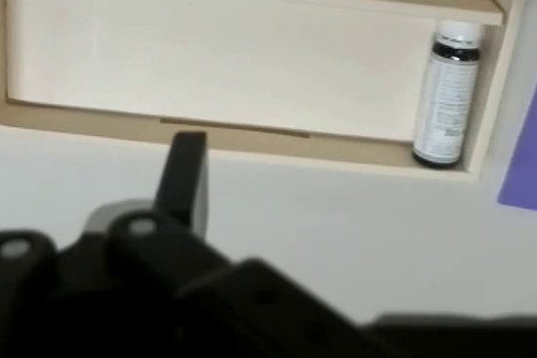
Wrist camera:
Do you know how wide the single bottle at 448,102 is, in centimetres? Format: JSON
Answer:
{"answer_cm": 2.4}
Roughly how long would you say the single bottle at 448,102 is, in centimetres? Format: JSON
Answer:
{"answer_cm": 7.7}
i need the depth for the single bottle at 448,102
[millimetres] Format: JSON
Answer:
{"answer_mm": 362}
